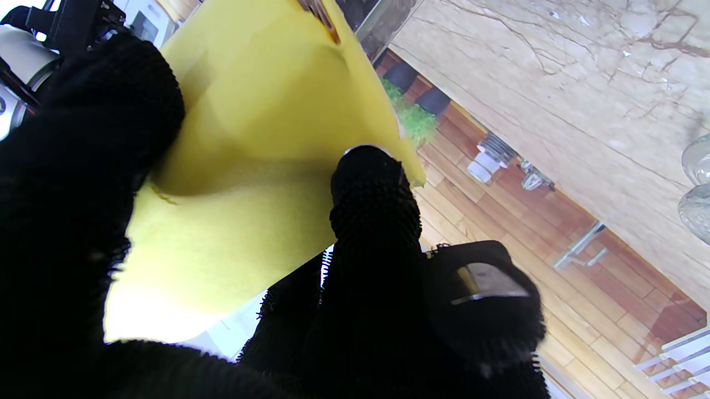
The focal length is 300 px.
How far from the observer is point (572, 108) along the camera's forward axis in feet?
0.84

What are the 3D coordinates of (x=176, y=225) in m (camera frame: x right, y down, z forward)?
(-0.051, 0.005, 0.090)

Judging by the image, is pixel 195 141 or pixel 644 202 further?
pixel 644 202

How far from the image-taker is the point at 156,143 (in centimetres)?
7.4

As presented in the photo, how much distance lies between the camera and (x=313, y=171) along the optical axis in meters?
0.09

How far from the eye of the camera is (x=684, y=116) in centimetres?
18.1

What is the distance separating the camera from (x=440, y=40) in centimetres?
32.6

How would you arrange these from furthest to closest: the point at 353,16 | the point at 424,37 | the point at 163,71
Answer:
the point at 424,37
the point at 353,16
the point at 163,71

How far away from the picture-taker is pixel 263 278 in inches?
4.40

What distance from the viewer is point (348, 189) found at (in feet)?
0.25

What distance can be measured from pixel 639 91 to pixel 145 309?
0.29 m

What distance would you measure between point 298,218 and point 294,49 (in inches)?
1.94

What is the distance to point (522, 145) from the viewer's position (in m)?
0.40

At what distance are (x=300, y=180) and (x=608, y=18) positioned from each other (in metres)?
0.20

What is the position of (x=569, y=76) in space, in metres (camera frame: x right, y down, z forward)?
(0.169, -0.100, 0.227)

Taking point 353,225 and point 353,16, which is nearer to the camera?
point 353,225

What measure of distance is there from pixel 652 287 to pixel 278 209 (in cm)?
65.2

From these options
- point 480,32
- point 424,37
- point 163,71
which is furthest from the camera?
point 424,37

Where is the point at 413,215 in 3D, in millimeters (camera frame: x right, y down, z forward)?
(17, 1, 77)

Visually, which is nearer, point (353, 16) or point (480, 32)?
point (353, 16)

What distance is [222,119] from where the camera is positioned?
81 mm

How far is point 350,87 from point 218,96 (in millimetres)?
35
